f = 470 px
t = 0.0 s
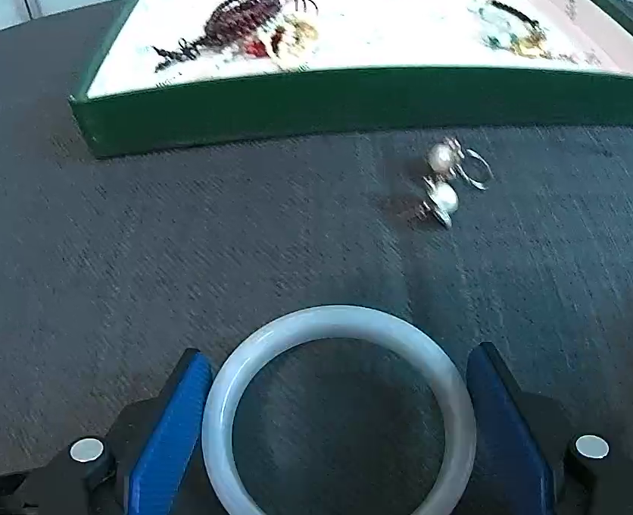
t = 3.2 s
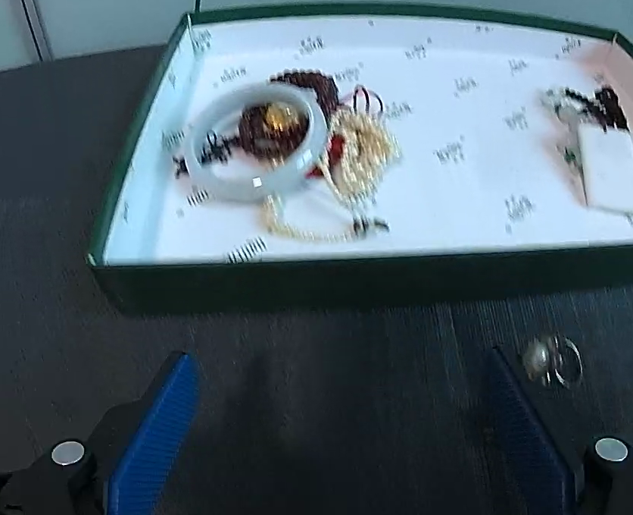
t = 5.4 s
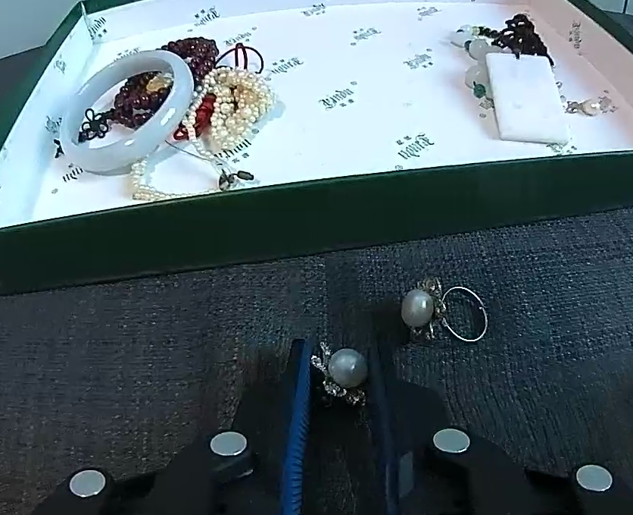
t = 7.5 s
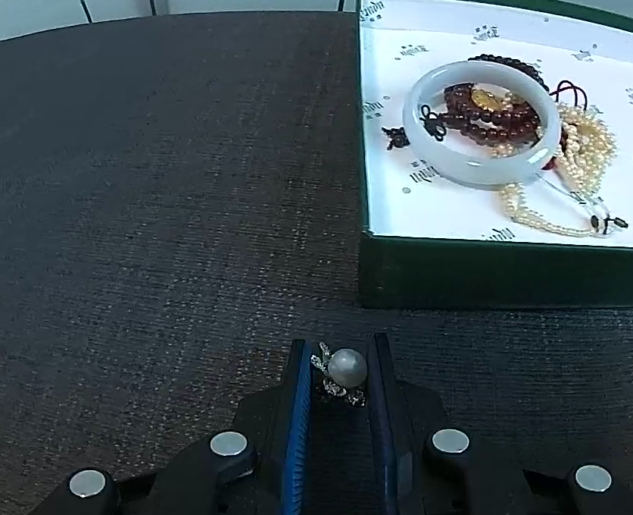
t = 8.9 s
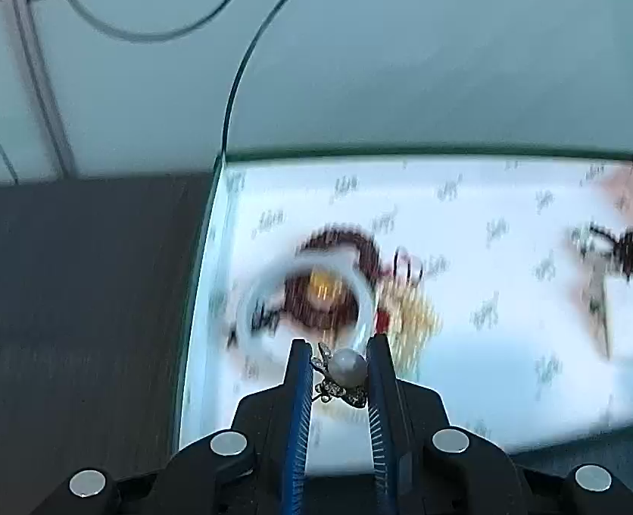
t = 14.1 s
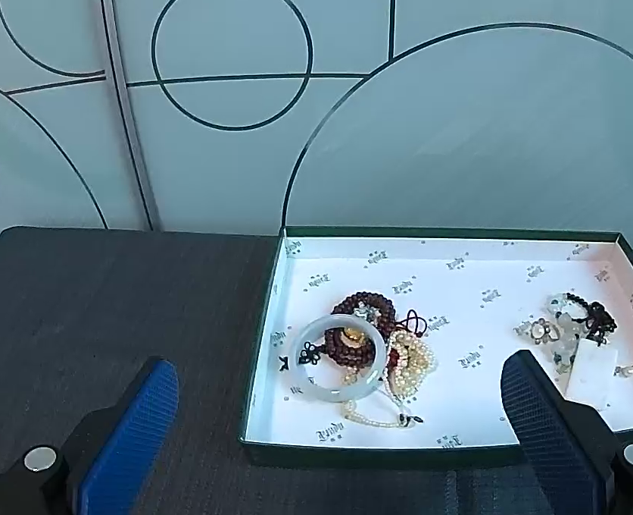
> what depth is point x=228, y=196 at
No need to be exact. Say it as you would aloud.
forty-eight centimetres
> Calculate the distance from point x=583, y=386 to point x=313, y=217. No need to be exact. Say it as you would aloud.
thirty-one centimetres
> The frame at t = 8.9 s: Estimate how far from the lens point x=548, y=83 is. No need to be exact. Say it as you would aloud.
thirty-three centimetres
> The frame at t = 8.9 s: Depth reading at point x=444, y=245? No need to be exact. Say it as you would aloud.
twenty-nine centimetres
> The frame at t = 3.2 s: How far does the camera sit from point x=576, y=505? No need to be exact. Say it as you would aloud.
six centimetres
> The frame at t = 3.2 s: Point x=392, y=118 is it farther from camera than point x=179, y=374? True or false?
true
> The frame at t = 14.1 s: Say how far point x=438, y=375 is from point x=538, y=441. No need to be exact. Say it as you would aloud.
twenty-four centimetres
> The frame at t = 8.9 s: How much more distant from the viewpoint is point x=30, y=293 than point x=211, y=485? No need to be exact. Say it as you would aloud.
nineteen centimetres
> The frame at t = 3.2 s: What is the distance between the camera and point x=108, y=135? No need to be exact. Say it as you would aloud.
twenty-five centimetres
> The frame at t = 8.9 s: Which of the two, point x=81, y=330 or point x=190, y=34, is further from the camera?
point x=190, y=34
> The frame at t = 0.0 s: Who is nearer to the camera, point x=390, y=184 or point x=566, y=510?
point x=566, y=510
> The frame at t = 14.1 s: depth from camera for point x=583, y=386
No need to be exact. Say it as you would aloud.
twenty-nine centimetres
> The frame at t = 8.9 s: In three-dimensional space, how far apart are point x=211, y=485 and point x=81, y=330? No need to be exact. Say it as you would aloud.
twenty-one centimetres
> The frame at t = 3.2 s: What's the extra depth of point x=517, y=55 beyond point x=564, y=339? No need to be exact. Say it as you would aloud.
thirteen centimetres
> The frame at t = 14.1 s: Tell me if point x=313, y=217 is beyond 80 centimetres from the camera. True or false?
false
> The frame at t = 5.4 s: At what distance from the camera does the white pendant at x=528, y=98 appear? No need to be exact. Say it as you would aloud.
twenty centimetres
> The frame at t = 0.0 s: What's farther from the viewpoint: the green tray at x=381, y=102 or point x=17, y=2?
point x=17, y=2
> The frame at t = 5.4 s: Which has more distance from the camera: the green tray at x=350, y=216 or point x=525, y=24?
point x=525, y=24
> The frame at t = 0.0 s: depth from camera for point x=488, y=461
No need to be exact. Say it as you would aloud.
twelve centimetres
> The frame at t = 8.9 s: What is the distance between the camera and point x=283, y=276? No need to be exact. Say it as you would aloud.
twenty-five centimetres
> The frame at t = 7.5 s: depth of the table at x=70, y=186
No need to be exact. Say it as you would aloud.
nineteen centimetres
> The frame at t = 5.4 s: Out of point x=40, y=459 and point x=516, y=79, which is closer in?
point x=40, y=459
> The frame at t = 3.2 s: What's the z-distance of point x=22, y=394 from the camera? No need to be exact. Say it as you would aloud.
fifteen centimetres
